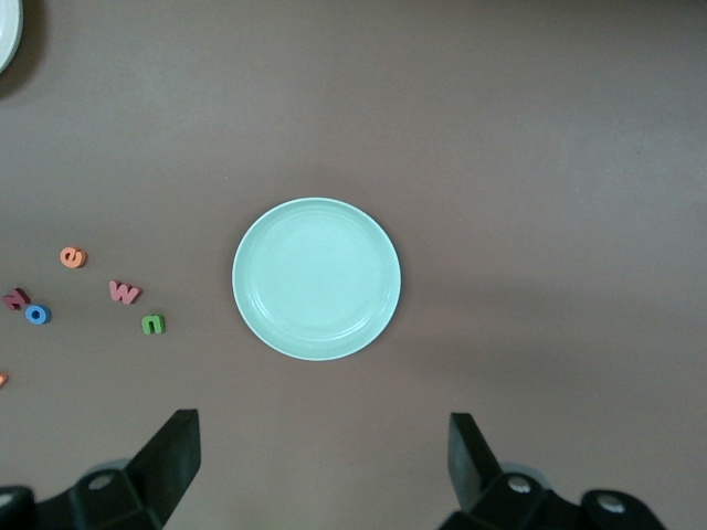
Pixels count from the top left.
The horizontal and vertical correction to target the blue plate at (315, 264) is 0.036 meters to the left and 0.020 meters up.
Depth-wise, along the approach, the blue plate at (315, 264) lies in front of the fingers by 0.366 meters.
